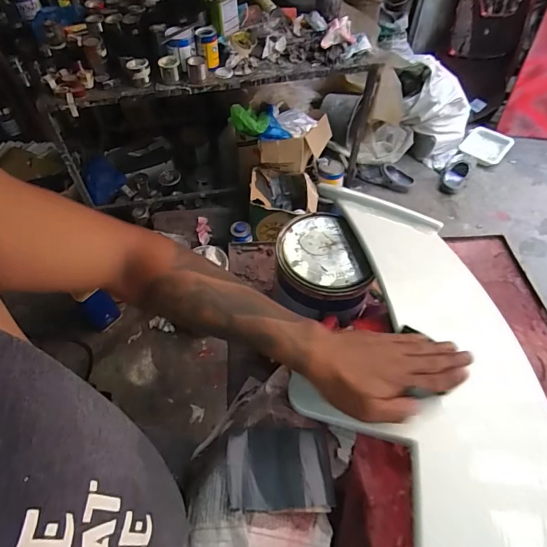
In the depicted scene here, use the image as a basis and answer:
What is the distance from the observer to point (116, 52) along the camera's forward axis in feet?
3.808

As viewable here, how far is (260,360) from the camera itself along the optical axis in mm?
751

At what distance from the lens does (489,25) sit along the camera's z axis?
2.075 meters

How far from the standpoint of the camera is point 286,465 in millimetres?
452

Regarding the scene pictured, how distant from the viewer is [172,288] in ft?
1.233

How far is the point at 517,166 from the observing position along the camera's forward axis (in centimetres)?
203.8

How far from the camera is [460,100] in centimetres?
183.9

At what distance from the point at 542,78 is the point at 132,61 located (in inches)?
79.17

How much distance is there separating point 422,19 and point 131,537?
264.1cm

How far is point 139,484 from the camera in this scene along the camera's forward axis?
0.301 meters

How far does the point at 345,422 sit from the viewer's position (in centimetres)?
45.8

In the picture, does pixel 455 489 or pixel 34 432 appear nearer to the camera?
pixel 34 432

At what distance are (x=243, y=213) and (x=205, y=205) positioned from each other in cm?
19.2

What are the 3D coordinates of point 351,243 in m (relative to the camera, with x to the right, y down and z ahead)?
(0.124, -0.057, 0.651)

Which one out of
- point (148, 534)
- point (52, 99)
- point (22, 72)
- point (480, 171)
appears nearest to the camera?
point (148, 534)

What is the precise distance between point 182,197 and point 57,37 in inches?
31.78

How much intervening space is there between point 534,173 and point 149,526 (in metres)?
2.299

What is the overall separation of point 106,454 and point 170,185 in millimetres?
1679

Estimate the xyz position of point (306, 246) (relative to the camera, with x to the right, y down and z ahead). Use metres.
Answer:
(0.049, -0.051, 0.644)

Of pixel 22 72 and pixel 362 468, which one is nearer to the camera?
pixel 362 468

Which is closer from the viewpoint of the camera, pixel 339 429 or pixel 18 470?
pixel 18 470

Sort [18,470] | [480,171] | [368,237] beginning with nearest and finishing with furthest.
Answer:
[18,470], [368,237], [480,171]

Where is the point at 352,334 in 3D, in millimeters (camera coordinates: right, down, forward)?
(83, 60, 458)
